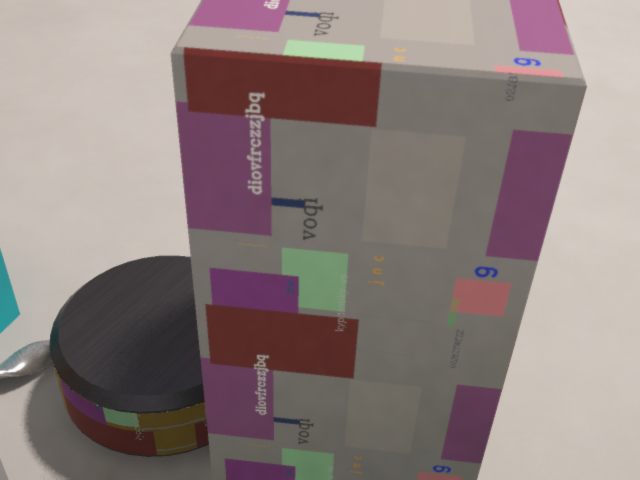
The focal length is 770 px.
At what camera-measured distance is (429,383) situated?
0.518 ft

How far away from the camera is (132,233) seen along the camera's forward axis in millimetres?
401

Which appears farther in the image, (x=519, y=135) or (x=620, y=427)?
(x=620, y=427)

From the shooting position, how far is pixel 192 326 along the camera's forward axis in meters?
0.303

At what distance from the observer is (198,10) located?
0.128 meters

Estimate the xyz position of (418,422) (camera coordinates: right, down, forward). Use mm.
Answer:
(21, 39, 166)

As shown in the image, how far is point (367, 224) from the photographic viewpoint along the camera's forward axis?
0.134 metres

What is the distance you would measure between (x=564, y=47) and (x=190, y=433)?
8.43 inches

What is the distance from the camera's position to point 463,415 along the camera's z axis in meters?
0.163

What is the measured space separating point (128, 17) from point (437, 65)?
1.770 feet

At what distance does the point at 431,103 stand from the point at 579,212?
334 millimetres

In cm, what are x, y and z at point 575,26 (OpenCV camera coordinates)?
(20.5, -17.1, 61.9)

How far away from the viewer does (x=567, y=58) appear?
0.388 feet

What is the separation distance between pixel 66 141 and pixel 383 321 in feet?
1.200

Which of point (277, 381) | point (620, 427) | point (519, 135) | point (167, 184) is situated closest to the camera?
point (519, 135)

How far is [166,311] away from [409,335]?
17.7 cm

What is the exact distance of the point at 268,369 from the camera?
161mm

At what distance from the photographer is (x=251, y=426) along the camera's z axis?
0.569 ft

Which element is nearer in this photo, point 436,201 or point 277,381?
point 436,201

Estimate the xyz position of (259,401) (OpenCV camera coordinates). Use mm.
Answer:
(-13, 35, 168)

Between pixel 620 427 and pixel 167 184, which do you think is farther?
pixel 167 184

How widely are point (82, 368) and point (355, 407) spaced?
153mm

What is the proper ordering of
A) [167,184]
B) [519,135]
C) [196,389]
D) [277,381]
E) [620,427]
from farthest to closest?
[167,184] → [620,427] → [196,389] → [277,381] → [519,135]
